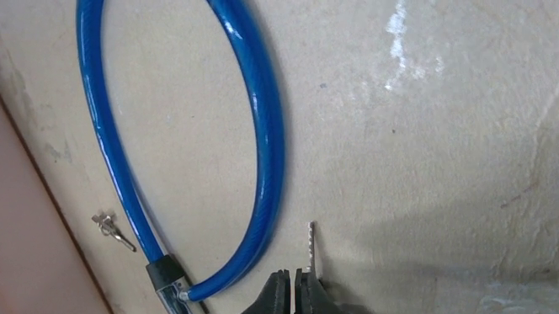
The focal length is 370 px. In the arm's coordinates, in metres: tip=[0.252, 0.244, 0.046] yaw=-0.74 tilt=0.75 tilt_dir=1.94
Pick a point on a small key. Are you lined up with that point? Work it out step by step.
Small key: pixel (103, 219)
Where the gripper would land, going straight down: (342, 235)
Gap right in the picture ≈ -0.257 m
Gap up in the picture ≈ -0.083 m (measured in the arm's xy plane; from this camera angle, the point appears above the landing spot)
Picture right, in the arm's axes = (cos(yaw), sin(yaw)) = (cos(-0.74), sin(-0.74)) = (0.738, -0.674)
Picture up, in the arm's axes = (-sin(yaw), cos(yaw)) = (0.674, 0.738)
Move = gap right × picture right + gap up × picture up = -0.257 × (0.738, -0.674) + (-0.083) × (0.674, 0.738) = (-0.246, 0.112) m
Target = tip + move = (0.252, 0.244) + (-0.246, 0.112) = (0.006, 0.356) m
Distance to move = √((-0.246)² + 0.112²) = 0.270 m
Lined up (within 0.02 m)? 0.270 ≥ 0.02, so no
